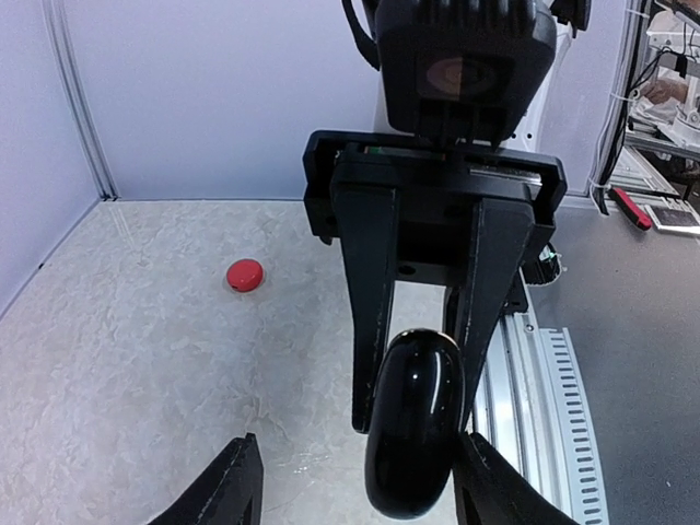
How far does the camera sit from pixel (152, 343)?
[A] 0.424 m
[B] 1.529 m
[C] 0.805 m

[A] 0.424 m

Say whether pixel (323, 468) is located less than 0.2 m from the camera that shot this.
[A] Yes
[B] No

[B] No

